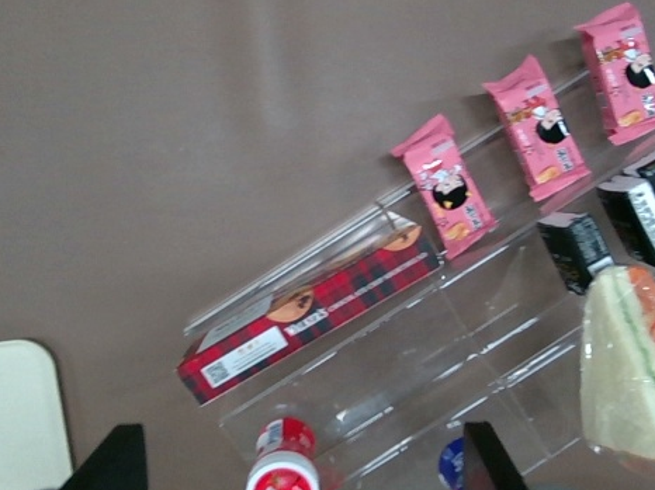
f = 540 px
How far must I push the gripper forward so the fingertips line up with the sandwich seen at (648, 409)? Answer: 18.5 cm
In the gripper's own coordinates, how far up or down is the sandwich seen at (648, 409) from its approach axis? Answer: 7.9 cm down
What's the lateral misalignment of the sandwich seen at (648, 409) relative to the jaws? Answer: 20.6 cm right
